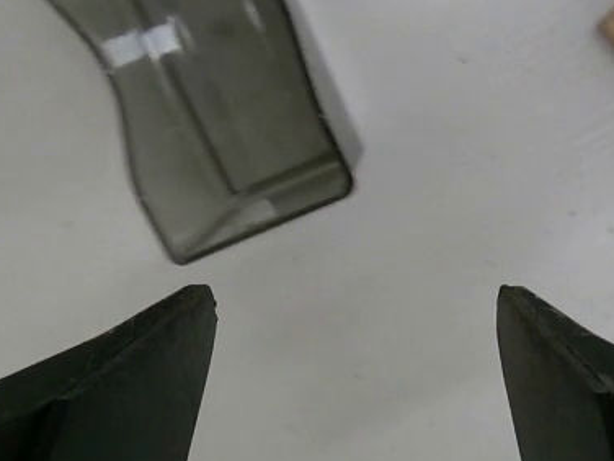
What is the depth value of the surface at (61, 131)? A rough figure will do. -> 319 mm
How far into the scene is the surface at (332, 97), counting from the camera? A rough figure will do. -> 289 mm
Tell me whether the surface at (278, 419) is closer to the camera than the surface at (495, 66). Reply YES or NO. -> NO
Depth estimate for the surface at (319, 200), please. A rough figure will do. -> 304 mm
